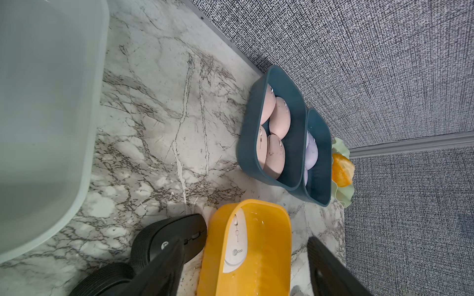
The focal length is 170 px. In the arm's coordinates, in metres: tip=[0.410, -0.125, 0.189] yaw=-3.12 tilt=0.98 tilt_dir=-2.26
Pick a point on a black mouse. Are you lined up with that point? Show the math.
Black mouse: pixel (186, 227)
Going straight down, the gripper lands at: (149, 213)
Error right in the picture ≈ 0.041 m
Error up in the picture ≈ -0.018 m
Picture right, in the arm's axes = (cos(yaw), sin(yaw)) = (cos(-3.12), sin(-3.12)) = (-1.000, -0.022)
Picture up, in the arm's axes = (-sin(yaw), cos(yaw)) = (0.022, -1.000)
Move = error right * picture right + error up * picture up = 0.041 * (-1.000, -0.022) + (-0.018) * (0.022, -1.000) = (-0.041, 0.017) m
Target = tip + move = (0.410, -0.125) + (-0.041, 0.017) = (0.369, -0.108) m
Distance to move = sqrt((-0.041)^2 + 0.017^2) = 0.044 m
Lined up (within 0.02 m)? 0.044 >= 0.02, so no
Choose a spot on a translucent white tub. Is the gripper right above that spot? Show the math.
Translucent white tub: pixel (53, 33)
Going straight down, the gripper lands at: (149, 213)
Error right in the picture ≈ -0.113 m
Error up in the picture ≈ 0.184 m
Picture right, in the arm's axes = (cos(yaw), sin(yaw)) = (cos(-3.12), sin(-3.12)) = (-1.000, -0.022)
Picture up, in the arm's axes = (-sin(yaw), cos(yaw)) = (0.022, -1.000)
Move = error right * picture right + error up * picture up = -0.113 * (-1.000, -0.022) + 0.184 * (0.022, -1.000) = (0.117, -0.182) m
Target = tip + move = (0.410, -0.125) + (0.117, -0.182) = (0.527, -0.307) m
Distance to move = sqrt(0.117^2 + (-0.182)^2) = 0.216 m
Lined up (within 0.02 m)? 0.216 >= 0.02, so no
